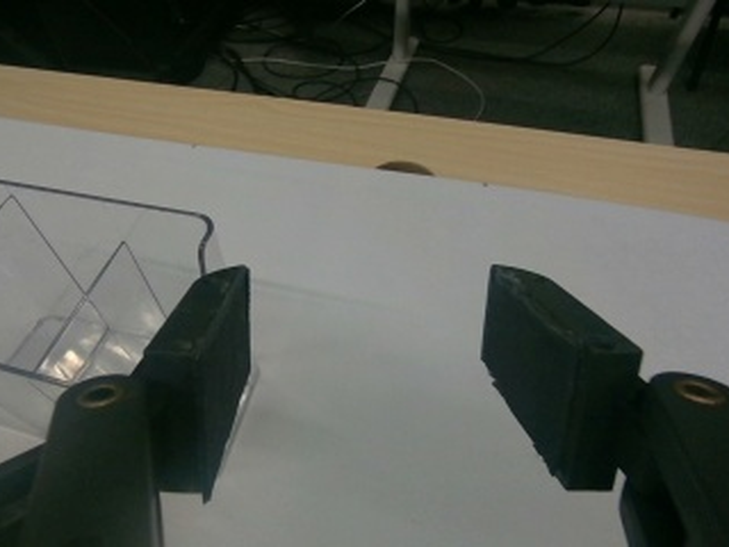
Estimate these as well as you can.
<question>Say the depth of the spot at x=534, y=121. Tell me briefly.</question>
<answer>It's about 141.1 cm away.</answer>
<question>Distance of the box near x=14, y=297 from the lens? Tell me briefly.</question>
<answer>The camera is 21.7 cm from the box near x=14, y=297.</answer>
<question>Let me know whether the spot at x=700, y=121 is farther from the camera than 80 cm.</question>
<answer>Yes</answer>
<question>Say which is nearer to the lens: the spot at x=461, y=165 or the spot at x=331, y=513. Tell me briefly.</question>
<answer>The closer one is the spot at x=331, y=513.</answer>
